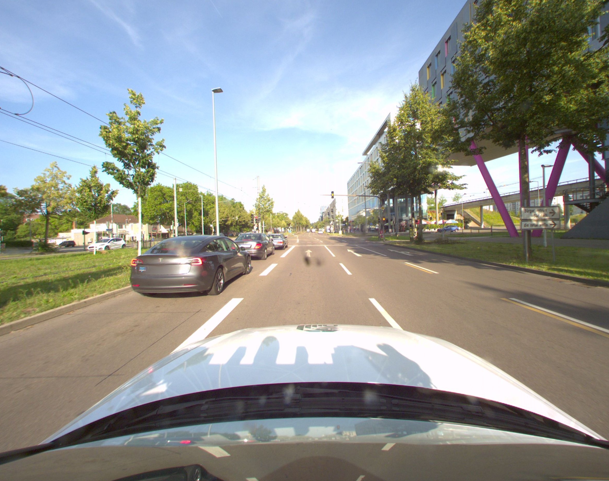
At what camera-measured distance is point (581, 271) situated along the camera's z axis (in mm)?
7306

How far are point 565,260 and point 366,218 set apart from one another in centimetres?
5516

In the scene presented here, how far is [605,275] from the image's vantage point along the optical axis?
262 inches

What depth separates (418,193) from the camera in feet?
68.3

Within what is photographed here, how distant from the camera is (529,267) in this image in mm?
8444

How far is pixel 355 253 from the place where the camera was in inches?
633

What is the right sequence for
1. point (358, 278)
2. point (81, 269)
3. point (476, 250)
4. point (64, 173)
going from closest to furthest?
point (358, 278)
point (81, 269)
point (476, 250)
point (64, 173)

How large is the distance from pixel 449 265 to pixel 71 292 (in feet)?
39.8

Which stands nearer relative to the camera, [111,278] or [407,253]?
[111,278]

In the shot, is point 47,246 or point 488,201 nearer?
point 47,246

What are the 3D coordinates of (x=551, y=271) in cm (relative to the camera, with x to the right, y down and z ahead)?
(782, 96, 768)

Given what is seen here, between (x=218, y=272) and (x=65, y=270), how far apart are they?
9.77m

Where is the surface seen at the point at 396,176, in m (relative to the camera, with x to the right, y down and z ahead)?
(7.94, -5.46, 21.14)

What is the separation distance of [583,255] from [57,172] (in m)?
48.6

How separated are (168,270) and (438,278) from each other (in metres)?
7.36

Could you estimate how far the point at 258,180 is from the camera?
111ft

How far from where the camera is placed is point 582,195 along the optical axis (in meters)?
22.0

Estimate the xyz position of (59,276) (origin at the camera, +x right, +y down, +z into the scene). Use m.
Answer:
(-8.98, 1.28, 9.68)

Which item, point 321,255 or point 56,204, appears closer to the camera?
point 321,255

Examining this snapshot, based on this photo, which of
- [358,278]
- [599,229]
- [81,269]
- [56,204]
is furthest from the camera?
[56,204]

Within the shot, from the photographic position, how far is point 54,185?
1214 inches

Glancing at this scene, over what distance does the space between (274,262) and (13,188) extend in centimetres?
3782

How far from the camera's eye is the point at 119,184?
8734mm
